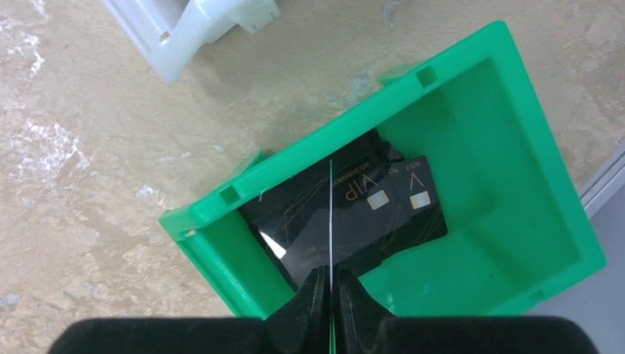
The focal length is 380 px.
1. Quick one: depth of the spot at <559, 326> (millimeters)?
32
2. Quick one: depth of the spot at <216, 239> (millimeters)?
197
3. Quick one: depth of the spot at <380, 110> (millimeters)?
144
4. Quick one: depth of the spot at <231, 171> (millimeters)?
230
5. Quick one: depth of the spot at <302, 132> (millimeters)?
224
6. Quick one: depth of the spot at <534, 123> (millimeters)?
144
